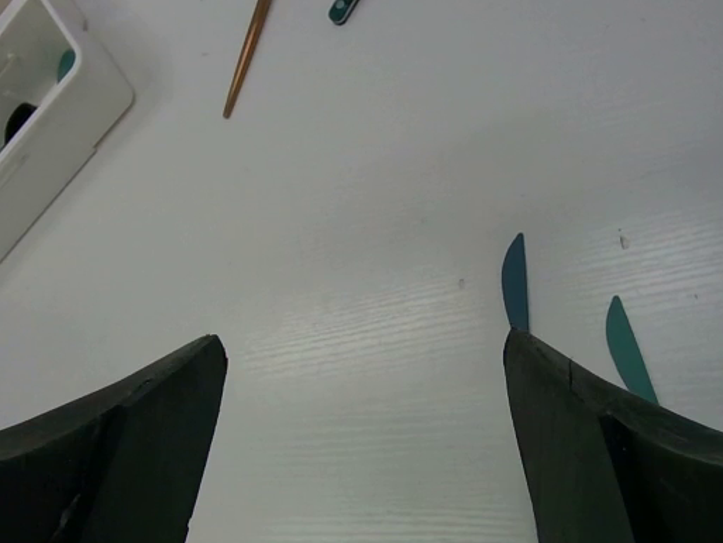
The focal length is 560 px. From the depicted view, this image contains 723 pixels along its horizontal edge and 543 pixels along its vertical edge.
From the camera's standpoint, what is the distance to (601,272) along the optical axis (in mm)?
300

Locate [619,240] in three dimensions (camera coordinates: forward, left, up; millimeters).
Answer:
(298, -141, 17)

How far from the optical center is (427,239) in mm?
343

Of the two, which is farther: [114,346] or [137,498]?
[114,346]

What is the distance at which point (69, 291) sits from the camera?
0.459 meters

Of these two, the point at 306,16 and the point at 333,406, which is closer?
the point at 333,406

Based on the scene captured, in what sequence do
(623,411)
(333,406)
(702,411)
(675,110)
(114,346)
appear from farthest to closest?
(114,346) → (333,406) → (675,110) → (702,411) → (623,411)

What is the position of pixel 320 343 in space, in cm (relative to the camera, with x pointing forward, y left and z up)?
(36.3, 2.6, -4.7)

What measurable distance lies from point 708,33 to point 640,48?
3.4 centimetres

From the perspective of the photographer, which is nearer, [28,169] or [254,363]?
[254,363]

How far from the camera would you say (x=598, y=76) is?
314 millimetres

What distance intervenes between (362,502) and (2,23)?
1.461ft

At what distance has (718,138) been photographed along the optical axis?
28.5cm

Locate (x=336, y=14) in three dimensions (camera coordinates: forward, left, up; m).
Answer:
(0.382, 0.017, 0.176)

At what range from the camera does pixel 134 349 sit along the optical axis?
16.68 inches

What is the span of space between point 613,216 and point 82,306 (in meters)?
0.397

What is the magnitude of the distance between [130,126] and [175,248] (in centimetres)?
11.7

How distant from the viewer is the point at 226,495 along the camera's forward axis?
376mm

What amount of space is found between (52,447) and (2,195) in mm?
443

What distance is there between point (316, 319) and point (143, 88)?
0.249 metres

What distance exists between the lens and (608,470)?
0.261 ft

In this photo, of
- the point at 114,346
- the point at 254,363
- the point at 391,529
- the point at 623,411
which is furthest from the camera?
the point at 114,346

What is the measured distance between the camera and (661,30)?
0.994 ft
